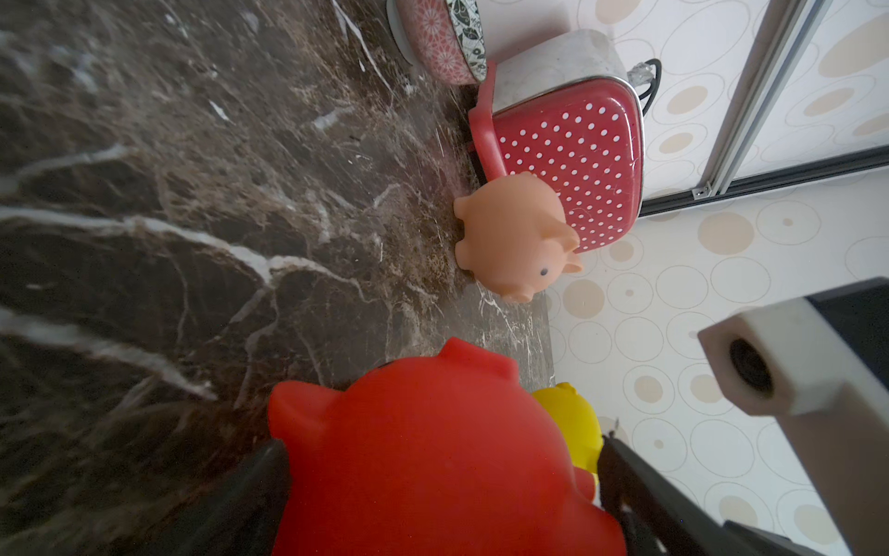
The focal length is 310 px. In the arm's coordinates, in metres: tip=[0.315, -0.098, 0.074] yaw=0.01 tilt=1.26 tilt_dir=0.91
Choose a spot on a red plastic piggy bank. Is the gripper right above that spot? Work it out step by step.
Red plastic piggy bank: at (430, 460)
Where the gripper would land: (440, 454)
Gap right in the picture ≈ -0.014 m
Gap up in the picture ≈ 0.000 m
Picture right, in the arm's axes = (cos(yaw), sin(yaw)) = (cos(0.01), sin(0.01)) = (1.000, 0.010)
Picture up, in the arm's axes = (-sin(yaw), cos(yaw)) = (-0.010, 1.000)
Move = gap right · picture right + gap up · picture up = -0.014 · (1.000, 0.010) + 0.000 · (-0.010, 1.000) = (-0.014, 0.000) m
Target = tip + move = (0.315, -0.098) + (-0.014, 0.000) = (0.301, -0.098) m
Distance to move = √((-0.014)² + 0.000²) = 0.014 m
Lined up (within 0.02 m)? 0.014 < 0.02, so yes
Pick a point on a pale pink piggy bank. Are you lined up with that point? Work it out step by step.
Pale pink piggy bank: at (516, 248)
Where the gripper would land: (440, 454)
Gap right in the picture ≈ 0.157 m
Gap up in the picture ≈ 0.135 m
Picture right, in the arm's axes = (cos(yaw), sin(yaw)) = (cos(0.01), sin(0.01)) = (1.000, 0.010)
Picture up, in the arm's axes = (-sin(yaw), cos(yaw)) = (-0.010, 1.000)
Move = gap right · picture right + gap up · picture up = 0.157 · (1.000, 0.010) + 0.135 · (-0.010, 1.000) = (0.156, 0.137) m
Target = tip + move = (0.315, -0.098) + (0.156, 0.137) = (0.471, 0.039) m
Distance to move = √(0.156² + 0.137²) = 0.208 m
Lined up (within 0.02 m)? 0.208 ≥ 0.02, so no
